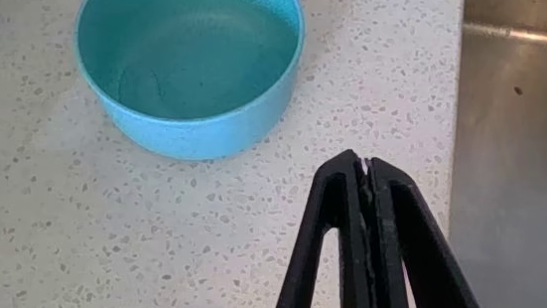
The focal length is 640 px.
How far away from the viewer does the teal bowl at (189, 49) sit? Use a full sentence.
The teal bowl at (189, 49) sits 0.351 m from the camera.

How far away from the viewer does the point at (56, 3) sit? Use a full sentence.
The point at (56, 3) sits 0.389 m from the camera.

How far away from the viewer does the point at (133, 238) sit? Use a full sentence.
The point at (133, 238) sits 0.312 m from the camera.

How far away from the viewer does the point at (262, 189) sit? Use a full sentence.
The point at (262, 189) sits 0.321 m from the camera.

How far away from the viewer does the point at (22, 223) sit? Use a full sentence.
The point at (22, 223) sits 0.321 m from the camera.

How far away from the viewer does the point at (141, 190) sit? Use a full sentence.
The point at (141, 190) sits 0.325 m from the camera.

